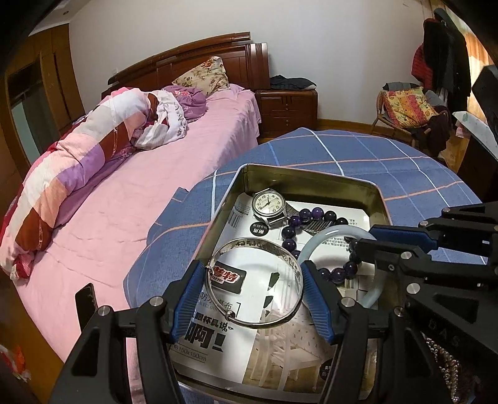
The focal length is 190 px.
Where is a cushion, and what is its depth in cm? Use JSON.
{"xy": [208, 76], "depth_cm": 125.4}
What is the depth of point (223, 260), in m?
0.162
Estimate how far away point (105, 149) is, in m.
0.575
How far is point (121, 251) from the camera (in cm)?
36.4
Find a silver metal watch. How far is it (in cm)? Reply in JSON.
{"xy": [268, 204], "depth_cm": 19.6}
